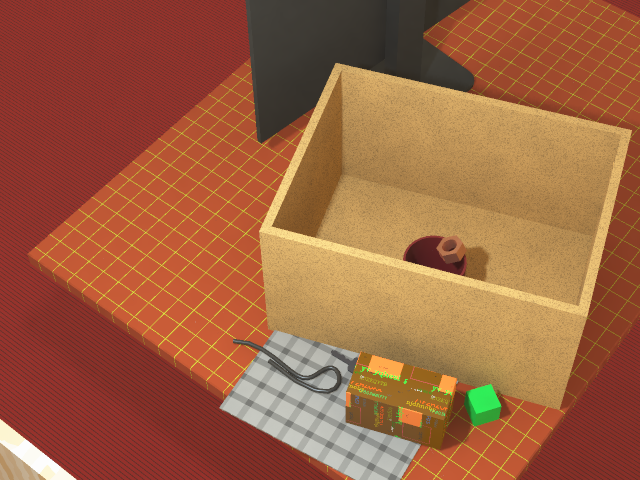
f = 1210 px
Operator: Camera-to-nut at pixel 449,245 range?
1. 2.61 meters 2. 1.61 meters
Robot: 2. 1.61 meters
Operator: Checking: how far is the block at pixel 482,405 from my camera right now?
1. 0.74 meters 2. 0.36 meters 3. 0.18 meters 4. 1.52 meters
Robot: 4. 1.52 meters
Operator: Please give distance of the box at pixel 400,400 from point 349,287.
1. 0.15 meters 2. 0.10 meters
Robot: 1. 0.15 meters
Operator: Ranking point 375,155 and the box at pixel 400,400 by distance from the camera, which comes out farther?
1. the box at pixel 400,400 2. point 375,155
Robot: 2. point 375,155
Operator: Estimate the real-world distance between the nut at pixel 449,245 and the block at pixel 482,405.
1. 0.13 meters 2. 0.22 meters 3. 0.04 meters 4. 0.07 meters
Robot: 2. 0.22 meters
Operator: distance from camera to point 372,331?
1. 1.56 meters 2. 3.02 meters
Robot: 1. 1.56 meters
